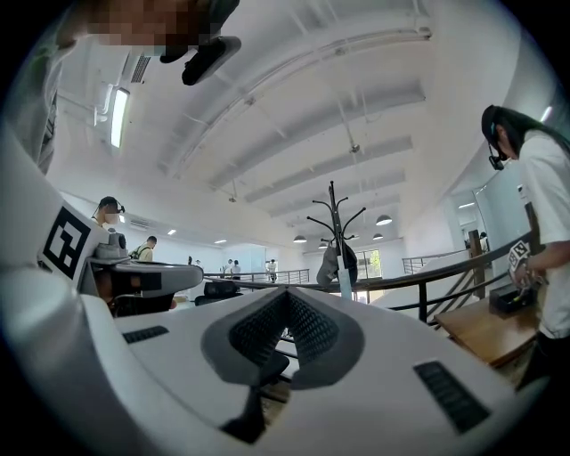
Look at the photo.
Question: how far away is the coat stand @ (336, 223) from the camera in this shot
In m, please.
Answer: 0.88 m

Question: Need to know if the spot at (291, 183) is further from the camera than the grey garment @ (329, 266).
Answer: Yes

Question: What's the camera's distance to the spot at (359, 191), in m?
Answer: 4.31 m

